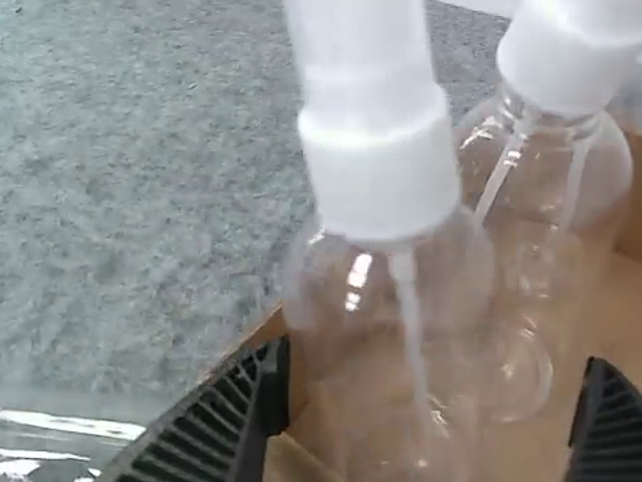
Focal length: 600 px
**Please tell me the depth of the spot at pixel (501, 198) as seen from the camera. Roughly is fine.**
15 centimetres.

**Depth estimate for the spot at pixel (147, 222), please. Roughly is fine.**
26 centimetres.

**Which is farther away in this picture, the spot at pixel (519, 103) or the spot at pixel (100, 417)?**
The spot at pixel (100, 417).

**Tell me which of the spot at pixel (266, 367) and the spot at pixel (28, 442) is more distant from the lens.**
The spot at pixel (28, 442).

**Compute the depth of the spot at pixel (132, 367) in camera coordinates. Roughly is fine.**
21 centimetres.

